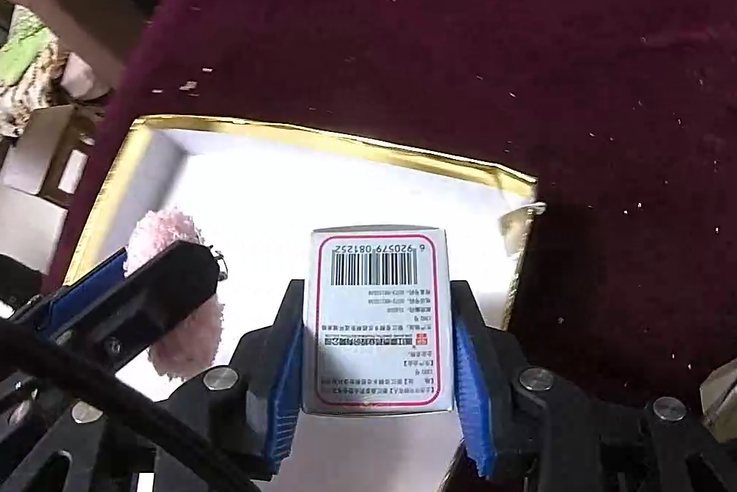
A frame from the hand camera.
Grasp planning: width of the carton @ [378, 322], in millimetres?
33 mm

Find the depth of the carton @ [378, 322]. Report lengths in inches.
3.8 in

